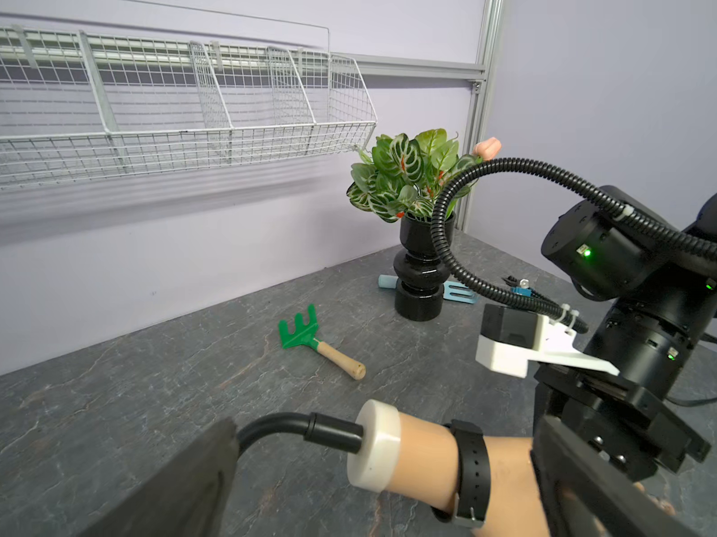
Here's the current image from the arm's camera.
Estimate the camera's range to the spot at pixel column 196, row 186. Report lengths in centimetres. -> 54.2 centimeters
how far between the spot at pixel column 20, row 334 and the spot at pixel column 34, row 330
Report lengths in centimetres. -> 1.4 centimeters
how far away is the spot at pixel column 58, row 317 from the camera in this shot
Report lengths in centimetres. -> 49.8 centimeters
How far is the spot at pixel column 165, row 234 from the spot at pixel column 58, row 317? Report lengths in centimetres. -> 18.7 centimeters
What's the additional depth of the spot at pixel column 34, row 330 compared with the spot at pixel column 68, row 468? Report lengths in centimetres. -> 13.2 centimeters
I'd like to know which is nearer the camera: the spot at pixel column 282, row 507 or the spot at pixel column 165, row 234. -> the spot at pixel column 282, row 507
